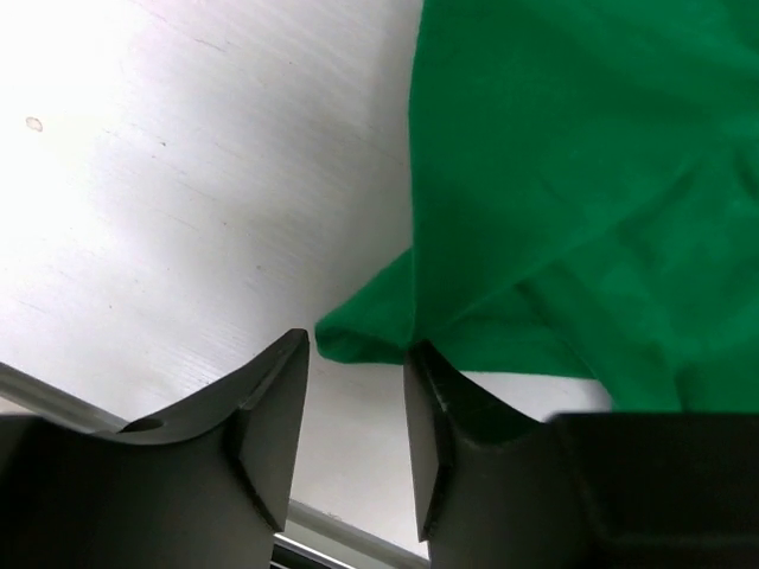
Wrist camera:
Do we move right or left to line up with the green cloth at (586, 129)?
right
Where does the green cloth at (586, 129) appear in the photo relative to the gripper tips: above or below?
above
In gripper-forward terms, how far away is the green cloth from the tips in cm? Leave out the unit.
1.9
